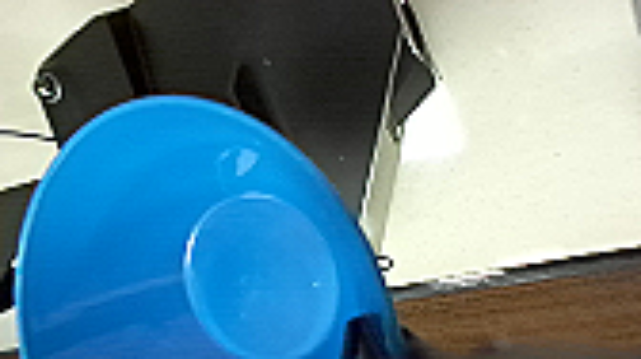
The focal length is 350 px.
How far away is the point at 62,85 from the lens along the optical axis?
60.8 centimetres

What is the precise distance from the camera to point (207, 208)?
18.7 centimetres

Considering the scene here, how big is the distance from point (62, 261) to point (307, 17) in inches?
14.65

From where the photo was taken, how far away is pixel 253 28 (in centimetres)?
45.9

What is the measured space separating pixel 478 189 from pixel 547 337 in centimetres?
34.6

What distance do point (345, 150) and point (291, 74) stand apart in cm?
12.2

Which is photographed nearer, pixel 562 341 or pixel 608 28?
pixel 608 28

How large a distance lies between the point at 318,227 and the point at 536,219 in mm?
684

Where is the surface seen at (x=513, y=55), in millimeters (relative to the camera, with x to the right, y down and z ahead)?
(356, -229, 633)

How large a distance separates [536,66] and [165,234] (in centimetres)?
69.2

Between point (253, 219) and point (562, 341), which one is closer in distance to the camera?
point (253, 219)

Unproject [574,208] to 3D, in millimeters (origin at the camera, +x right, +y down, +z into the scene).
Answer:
(489, 55, 662)

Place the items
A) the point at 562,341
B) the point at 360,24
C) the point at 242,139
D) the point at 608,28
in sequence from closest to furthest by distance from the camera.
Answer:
the point at 242,139 < the point at 360,24 < the point at 608,28 < the point at 562,341

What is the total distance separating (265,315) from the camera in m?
0.172

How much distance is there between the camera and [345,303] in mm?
151

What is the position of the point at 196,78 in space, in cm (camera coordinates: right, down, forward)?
(-19.5, -16.1, 54.7)

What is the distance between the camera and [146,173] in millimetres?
178

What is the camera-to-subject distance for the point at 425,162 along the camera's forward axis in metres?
0.722

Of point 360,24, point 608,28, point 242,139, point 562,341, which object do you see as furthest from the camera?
point 562,341

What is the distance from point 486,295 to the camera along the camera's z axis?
747 millimetres

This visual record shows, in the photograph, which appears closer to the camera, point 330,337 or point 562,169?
point 330,337

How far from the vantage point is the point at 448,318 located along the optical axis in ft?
2.582

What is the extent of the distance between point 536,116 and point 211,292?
0.679 meters
